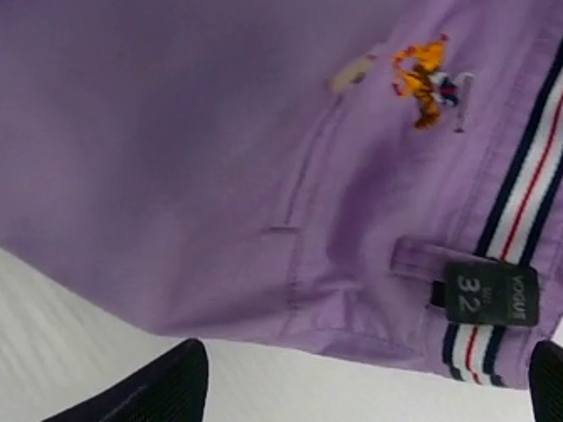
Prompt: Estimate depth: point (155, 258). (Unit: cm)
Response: Its depth is about 21.6 cm.

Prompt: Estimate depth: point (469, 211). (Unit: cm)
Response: Its depth is about 22.7 cm.

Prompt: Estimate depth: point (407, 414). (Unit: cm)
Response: Its depth is about 26.7 cm.

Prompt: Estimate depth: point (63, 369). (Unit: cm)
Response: Its depth is about 25.0 cm.

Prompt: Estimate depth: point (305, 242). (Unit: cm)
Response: Its depth is about 23.7 cm.

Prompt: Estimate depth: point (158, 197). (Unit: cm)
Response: Its depth is about 20.7 cm.

